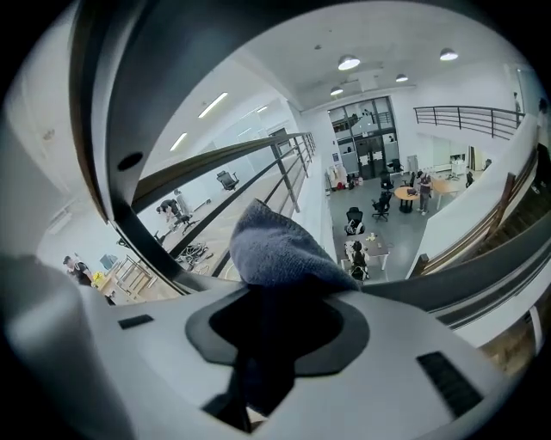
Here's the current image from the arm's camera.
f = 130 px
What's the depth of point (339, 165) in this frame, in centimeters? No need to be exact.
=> 769 centimeters.
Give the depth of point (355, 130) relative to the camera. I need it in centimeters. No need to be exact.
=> 652 centimeters.
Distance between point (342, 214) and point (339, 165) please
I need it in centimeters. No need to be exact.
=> 366 centimeters.
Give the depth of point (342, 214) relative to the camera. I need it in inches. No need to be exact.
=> 243 inches.
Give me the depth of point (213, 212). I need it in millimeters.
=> 592 millimeters.
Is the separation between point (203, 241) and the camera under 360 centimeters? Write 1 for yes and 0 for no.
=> 1
